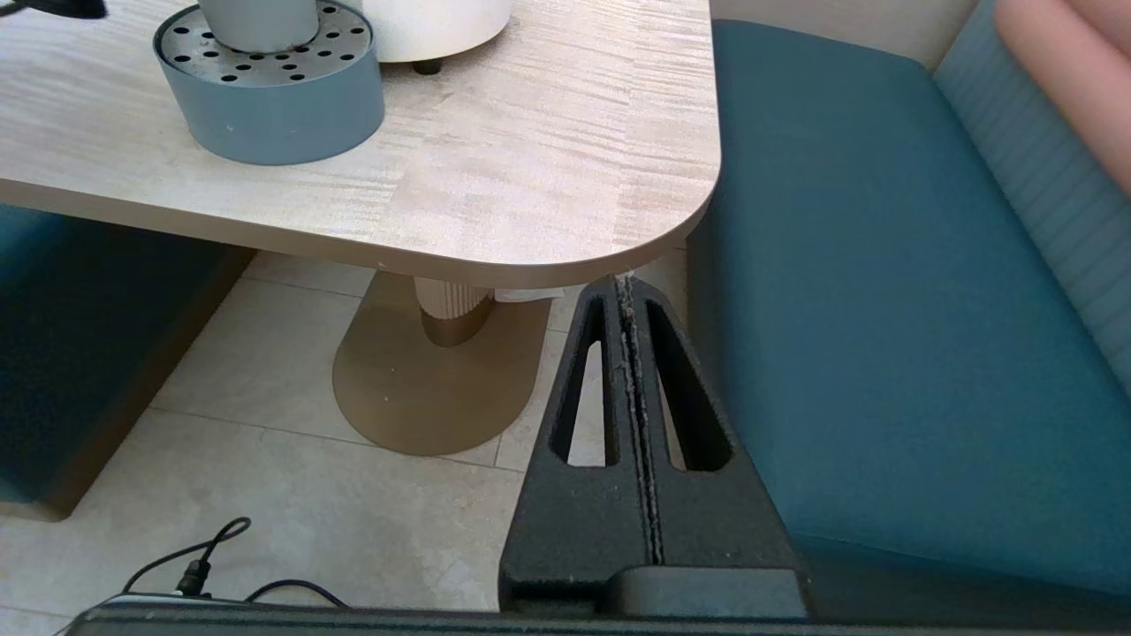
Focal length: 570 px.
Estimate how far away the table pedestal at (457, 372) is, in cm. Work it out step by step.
Real size ≈ 38.7 cm
Endpoints: (338, 352), (533, 386)
Apparent size = sqrt((533 - 338)^2 + (386 - 352)^2) = 198 px
Depth = focal length * real size / apparent size = 570 * 38.7 / 198 = 111.4 cm
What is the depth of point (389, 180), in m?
0.345
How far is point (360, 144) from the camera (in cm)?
36.4
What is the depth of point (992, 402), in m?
0.690
